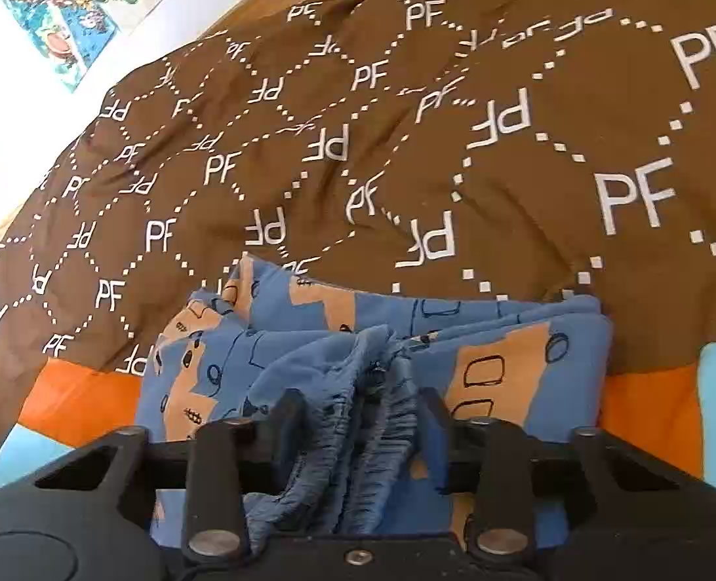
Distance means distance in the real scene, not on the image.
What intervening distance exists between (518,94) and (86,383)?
363mm

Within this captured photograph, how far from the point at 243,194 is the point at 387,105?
12.1cm

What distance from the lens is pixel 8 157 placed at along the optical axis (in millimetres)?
1076

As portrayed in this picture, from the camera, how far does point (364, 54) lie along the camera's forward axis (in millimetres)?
386

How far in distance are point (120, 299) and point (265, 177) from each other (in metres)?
0.160

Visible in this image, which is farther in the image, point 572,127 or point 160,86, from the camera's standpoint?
point 160,86

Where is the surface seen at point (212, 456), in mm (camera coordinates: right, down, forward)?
(-25, 29, 80)

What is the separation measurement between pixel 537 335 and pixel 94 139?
488 millimetres

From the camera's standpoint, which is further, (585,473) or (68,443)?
(68,443)

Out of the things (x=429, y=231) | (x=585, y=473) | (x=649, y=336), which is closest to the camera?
(x=585, y=473)

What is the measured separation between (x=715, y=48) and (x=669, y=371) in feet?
0.413

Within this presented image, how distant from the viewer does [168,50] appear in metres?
0.646

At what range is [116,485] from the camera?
0.215 ft

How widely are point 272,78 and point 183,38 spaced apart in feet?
1.056

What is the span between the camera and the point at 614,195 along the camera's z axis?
6.38 inches

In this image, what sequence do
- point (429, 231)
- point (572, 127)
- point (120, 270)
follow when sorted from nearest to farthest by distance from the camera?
point (572, 127) < point (429, 231) < point (120, 270)

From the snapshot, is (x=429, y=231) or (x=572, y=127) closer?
(x=572, y=127)

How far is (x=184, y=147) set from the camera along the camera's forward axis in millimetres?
424

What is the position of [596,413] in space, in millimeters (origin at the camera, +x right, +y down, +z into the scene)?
(69, 36, 127)

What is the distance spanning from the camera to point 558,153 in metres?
0.179

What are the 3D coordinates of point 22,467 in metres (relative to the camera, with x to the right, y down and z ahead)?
(-0.258, 0.137, 0.294)

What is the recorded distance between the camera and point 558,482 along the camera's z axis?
0.082 meters

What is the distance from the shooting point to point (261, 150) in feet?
1.187
